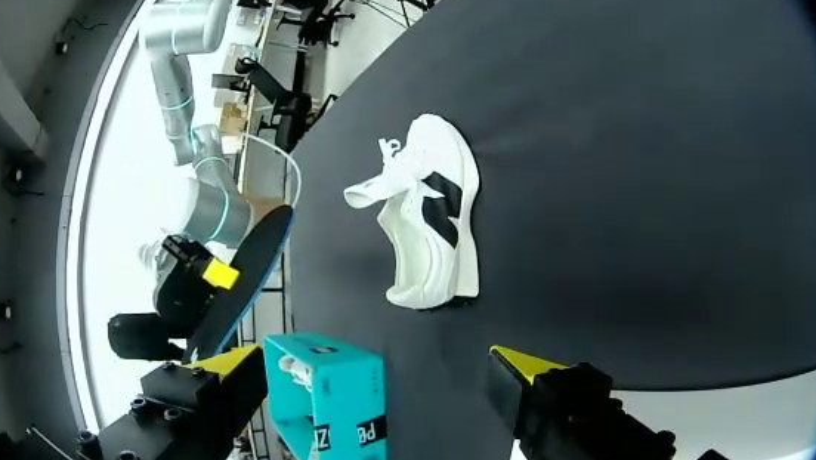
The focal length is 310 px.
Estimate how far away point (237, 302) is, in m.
0.27
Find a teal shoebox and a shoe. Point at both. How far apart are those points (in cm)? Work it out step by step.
Teal shoebox: at (331, 425), depth ≈ 50.3 cm
Shoe: at (427, 182), depth ≈ 41.5 cm
Difference in the image plane ≈ 45.4 cm
Depth difference = 50.3 − 41.5 = 8.8 cm
Total distance = √(difference in the image plane² + depth difference²) = √(45.4² + 8.8²) = 46.2 cm
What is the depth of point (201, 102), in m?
3.11
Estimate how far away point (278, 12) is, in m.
3.22
